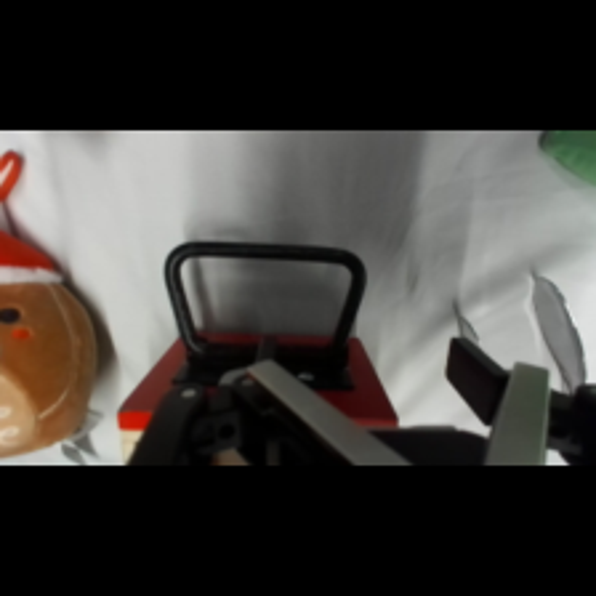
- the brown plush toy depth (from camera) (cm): 17.8
